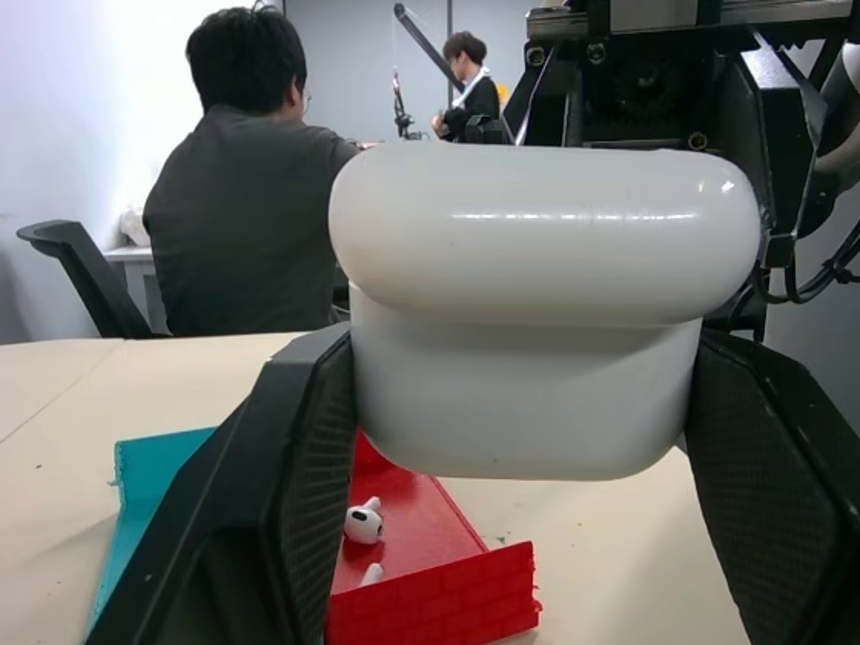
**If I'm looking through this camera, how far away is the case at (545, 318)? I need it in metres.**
0.077 m

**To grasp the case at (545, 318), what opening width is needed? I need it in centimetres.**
4.8 cm

